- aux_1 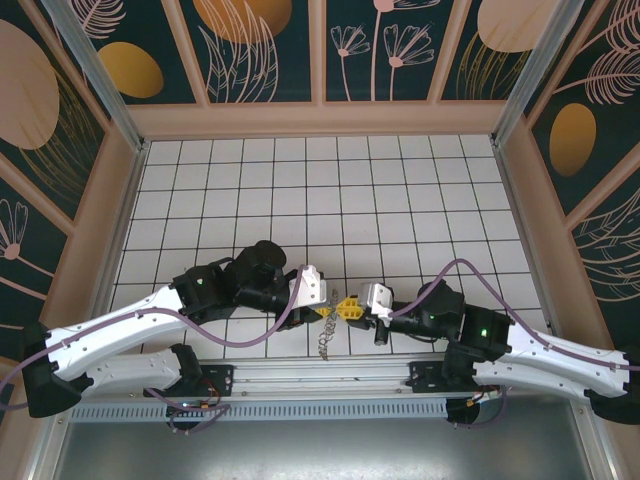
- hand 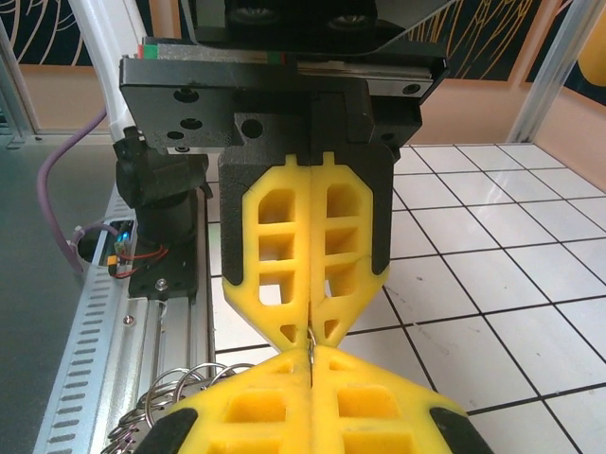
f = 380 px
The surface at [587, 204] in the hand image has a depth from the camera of 25.0 inches.
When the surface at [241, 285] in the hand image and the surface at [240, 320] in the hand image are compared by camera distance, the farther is the surface at [240, 320] in the hand image.
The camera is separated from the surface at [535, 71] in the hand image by 31.0 inches.
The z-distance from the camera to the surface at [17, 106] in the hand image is 23.8 inches.
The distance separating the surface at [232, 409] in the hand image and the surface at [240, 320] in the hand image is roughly 13.0 inches.
